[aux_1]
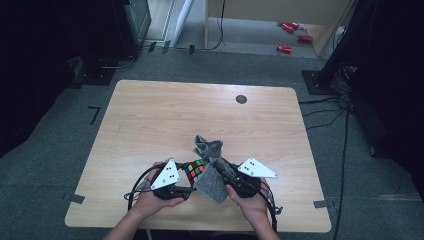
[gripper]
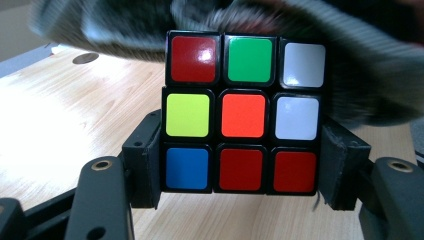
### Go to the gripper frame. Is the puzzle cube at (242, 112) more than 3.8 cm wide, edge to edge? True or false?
True

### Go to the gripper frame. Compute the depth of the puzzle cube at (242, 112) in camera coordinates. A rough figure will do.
8 cm

